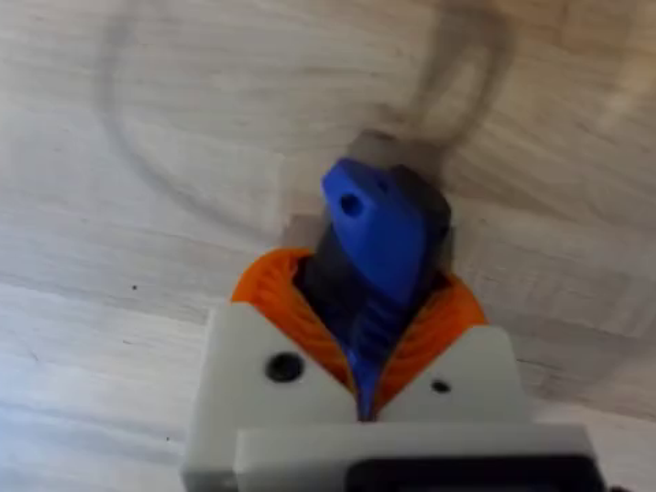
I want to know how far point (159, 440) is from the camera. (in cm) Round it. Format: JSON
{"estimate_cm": 28}
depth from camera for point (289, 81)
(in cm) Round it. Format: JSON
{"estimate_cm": 17}
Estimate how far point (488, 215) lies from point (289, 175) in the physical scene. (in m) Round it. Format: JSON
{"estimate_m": 0.08}
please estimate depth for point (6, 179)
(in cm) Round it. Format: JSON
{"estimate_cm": 20}
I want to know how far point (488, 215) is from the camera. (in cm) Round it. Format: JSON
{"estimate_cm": 19}
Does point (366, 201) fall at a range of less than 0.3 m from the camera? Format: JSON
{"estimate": true}
